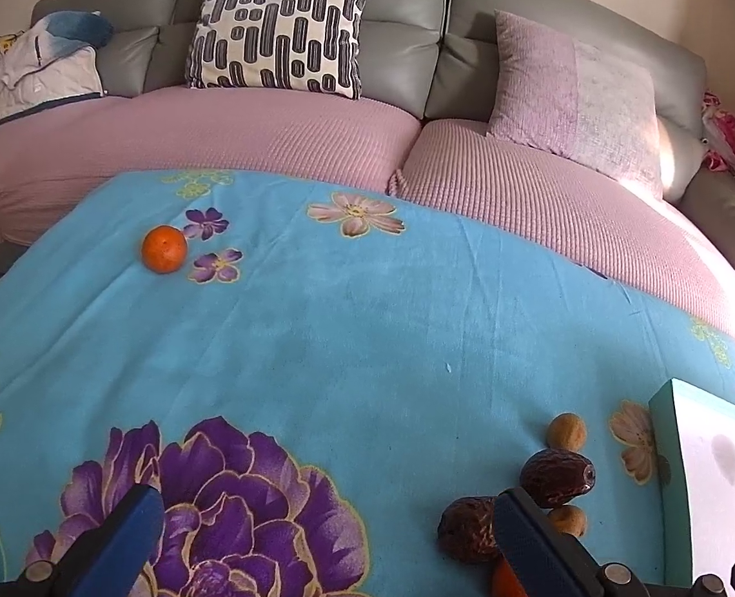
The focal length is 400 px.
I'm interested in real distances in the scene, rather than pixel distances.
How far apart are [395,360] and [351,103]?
65.8 centimetres

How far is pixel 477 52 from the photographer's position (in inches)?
31.38

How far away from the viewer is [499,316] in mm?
292

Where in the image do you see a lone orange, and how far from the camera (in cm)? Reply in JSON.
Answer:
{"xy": [164, 249], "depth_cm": 26.3}

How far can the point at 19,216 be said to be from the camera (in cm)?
51.5

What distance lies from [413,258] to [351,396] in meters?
0.150

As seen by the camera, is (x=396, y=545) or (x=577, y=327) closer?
(x=396, y=545)

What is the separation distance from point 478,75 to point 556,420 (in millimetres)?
856

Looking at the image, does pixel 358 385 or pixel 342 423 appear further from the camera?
pixel 358 385

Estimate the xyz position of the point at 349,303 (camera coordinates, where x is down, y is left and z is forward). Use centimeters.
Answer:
(0.3, 1.2, 27.5)

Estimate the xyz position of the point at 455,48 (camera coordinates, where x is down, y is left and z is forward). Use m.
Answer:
(-0.626, -0.228, 0.821)

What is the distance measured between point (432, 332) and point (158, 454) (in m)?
0.187

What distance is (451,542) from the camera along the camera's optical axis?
0.148m

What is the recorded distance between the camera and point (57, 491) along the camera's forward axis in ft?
0.442

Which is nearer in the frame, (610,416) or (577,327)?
(610,416)

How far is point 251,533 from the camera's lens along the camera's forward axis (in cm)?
14.7

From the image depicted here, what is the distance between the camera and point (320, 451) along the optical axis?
188 mm

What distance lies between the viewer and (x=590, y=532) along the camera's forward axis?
170mm
